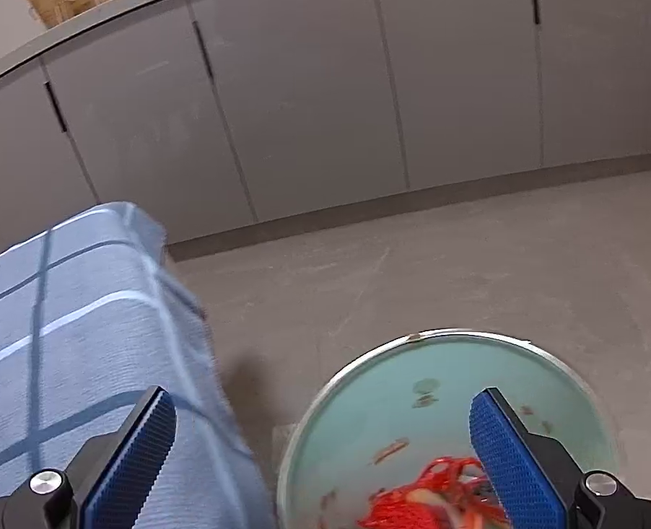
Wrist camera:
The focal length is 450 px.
The spot at pixel 516,403 lies at roughly 33 cm from the camera.
The spot at pixel 404,166 lies at roughly 116 cm from the camera.
The spot at pixel 648,172 lies at roughly 120 cm from the camera.
The spot at pixel 449,517 lies at roughly 31 cm from the camera.
The spot at pixel 614,73 lies at roughly 100 cm from the camera.
The spot at pixel 289,149 lies at roughly 112 cm from the camera.
The camera sees the spot at pixel 486,182 at a depth of 120 cm.
